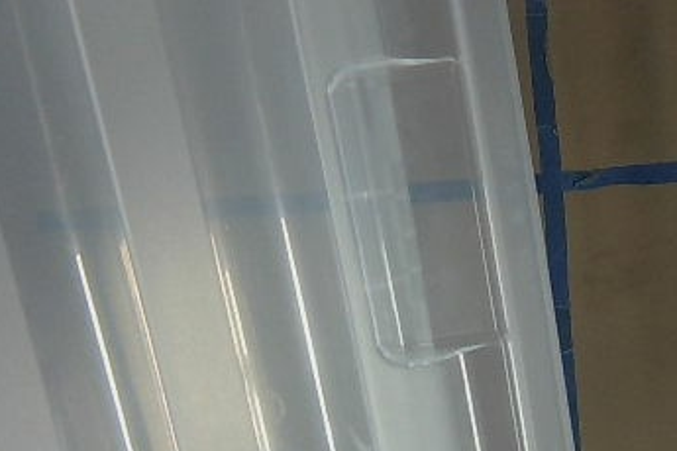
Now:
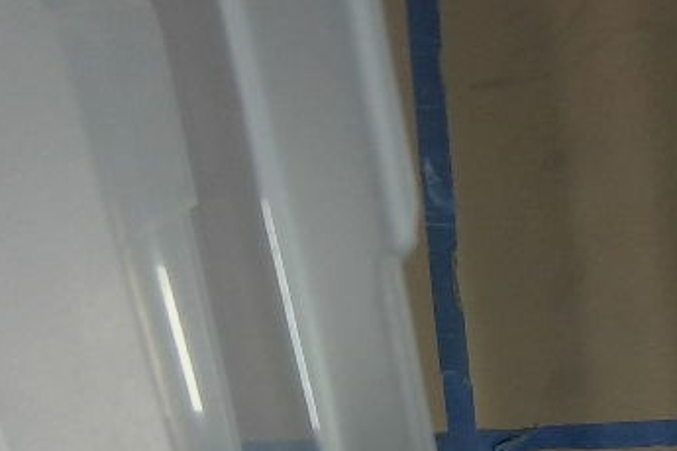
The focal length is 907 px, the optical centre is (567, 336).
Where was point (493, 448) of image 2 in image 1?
[573, 185]
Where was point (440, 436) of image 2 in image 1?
[538, 176]
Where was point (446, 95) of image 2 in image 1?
out of view
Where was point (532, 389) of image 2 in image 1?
[601, 138]
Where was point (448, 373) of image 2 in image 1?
[541, 127]
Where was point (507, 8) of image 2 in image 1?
out of view
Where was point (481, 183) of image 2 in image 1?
out of view
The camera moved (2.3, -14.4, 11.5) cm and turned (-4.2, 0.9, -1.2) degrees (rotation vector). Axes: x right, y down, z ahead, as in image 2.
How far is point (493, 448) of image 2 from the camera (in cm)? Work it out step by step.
Same point in image 1: (573, 185)
Lens distortion: small
With the camera's turn undone = (573, 185) rotated by (4.2, -0.9, 1.2) degrees = (563, 116)
Parallax in y = 116 - 448 = -332 px
Pixels from centre = 116 - 336 = -220 px
Depth = (focal length * move down - pixels from centre * move ahead) / parallax = (907 * (-14.4) - (-220) * 11.5) / (-332) = (-13060.8 - (-2530)) / (-332) = -10530.8 / (-332) = 31.7 cm
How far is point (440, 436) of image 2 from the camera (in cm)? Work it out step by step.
Same point in image 1: (538, 176)
Lens distortion: small
With the camera's turn undone = (538, 176) rotated by (4.2, -0.9, 1.2) degrees = (527, 106)
Parallax in y = 106 - 436 = -330 px
Pixels from centre = 106 - 336 = -230 px
Depth = (focal length * move down - pixels from centre * move ahead) / parallax = (907 * (-14.4) - (-230) * 11.5) / (-330) = (-13060.8 - (-2645)) / (-330) = -10415.8 / (-330) = 31.6 cm
